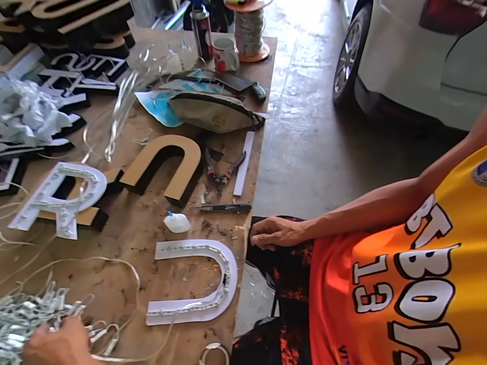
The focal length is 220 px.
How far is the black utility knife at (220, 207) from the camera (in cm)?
56.2
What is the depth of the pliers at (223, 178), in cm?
61.4
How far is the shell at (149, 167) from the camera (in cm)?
59.6
